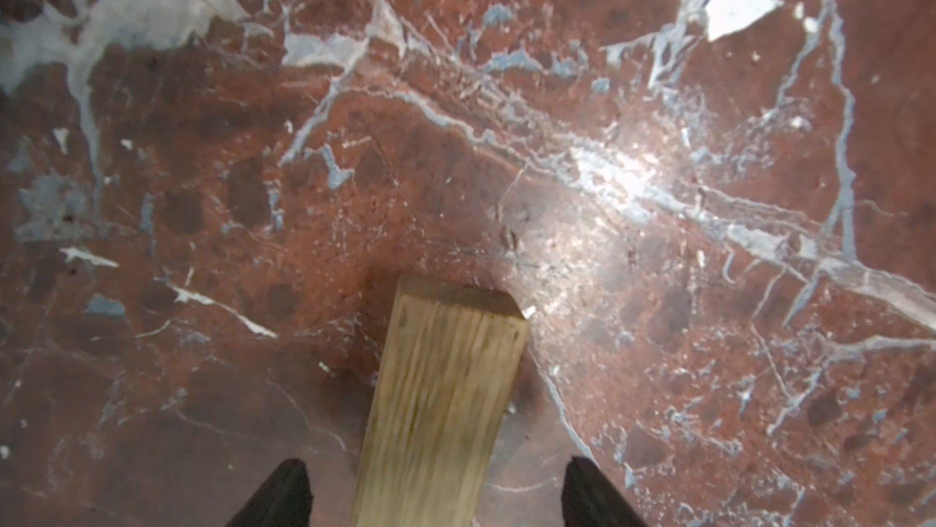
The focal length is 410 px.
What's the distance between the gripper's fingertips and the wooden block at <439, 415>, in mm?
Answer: 14 millimeters
